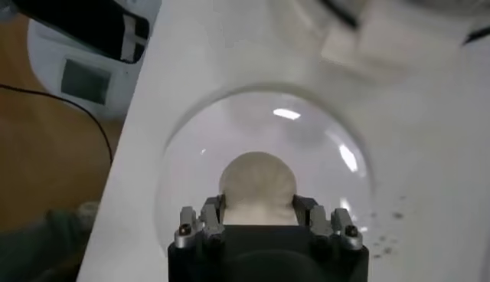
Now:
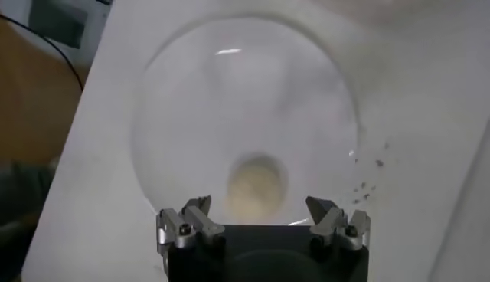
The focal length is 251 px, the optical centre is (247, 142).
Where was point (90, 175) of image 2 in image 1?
[119, 245]
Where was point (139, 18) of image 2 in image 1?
[158, 98]
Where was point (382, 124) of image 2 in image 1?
[395, 176]
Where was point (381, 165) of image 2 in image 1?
[399, 216]
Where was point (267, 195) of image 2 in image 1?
hidden
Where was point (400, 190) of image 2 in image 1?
[423, 241]
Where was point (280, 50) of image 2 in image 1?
[288, 116]
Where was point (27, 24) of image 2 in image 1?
[61, 88]
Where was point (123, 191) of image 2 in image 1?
[149, 258]
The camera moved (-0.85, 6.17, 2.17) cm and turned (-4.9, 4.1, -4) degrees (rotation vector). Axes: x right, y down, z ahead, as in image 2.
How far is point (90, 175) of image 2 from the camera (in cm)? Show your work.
Same point in image 1: (119, 245)
Lens distortion: small
Corrected for the turn = (119, 245) rotated by (4.9, -4.1, 4) degrees = (93, 215)
Shift in y = 215 - 175 = 40 px
Pixels from centre = 215 - 142 = 73 px
Depth = (focal length * move down - pixels from centre * move ahead) / shift = (251 * 6.17 - 73 * 2.17) / 40 = (1548.67 - 158.41) / 40 = 1390.26 / 40 = 34.8 cm
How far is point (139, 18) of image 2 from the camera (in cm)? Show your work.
Same point in image 1: (158, 98)
Lens distortion: small
Corrected for the turn = (158, 98) rotated by (4.9, -4.1, 4) degrees = (139, 67)
Shift in y = 67 - 18 = 49 px
Pixels from centre = 67 - 142 = -75 px
Depth = (focal length * move down - pixels from centre * move ahead) / shift = (251 * 6.17 - (-75) * 2.17) / 49 = (1548.67 - (-162.75)) / 49 = 1711.42 / 49 = 34.9 cm
